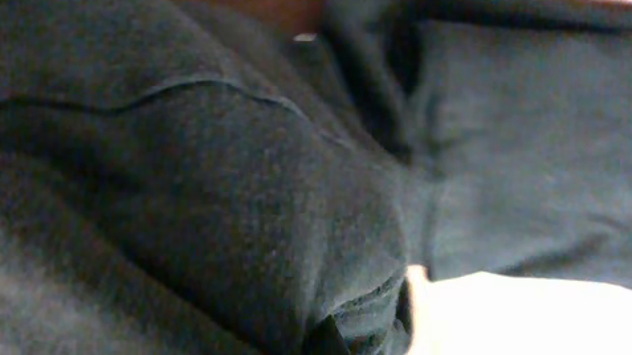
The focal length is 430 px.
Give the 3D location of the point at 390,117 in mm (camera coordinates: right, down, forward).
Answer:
(39, -32, 230)

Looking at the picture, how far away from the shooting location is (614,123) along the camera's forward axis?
0.250 m

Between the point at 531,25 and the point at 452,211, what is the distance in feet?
0.354

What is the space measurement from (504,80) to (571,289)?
0.166 meters

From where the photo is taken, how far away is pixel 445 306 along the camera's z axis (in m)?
0.306

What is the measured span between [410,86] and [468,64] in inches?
1.23

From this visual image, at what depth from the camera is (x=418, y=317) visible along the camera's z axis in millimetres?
310

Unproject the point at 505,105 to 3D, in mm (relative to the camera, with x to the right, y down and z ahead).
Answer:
(101, -39, 236)

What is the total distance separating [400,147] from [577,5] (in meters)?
0.110

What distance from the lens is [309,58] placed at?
0.213 m

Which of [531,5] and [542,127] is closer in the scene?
[531,5]

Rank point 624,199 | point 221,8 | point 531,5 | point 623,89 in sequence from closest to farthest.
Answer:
point 221,8 < point 531,5 < point 623,89 < point 624,199

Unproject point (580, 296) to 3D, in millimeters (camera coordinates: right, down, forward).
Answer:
(181, 81, 312)

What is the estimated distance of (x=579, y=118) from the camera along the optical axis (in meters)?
0.246

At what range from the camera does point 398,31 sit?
0.218 m

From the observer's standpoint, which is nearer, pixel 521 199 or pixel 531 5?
pixel 531 5

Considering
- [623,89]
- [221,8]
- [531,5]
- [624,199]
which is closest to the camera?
[221,8]

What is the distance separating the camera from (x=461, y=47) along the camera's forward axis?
221 mm

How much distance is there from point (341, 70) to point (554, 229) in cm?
16.5

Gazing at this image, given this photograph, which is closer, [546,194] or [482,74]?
[482,74]

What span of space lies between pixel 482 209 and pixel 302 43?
144mm

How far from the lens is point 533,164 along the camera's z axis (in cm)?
25.2

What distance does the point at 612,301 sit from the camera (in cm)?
31.7
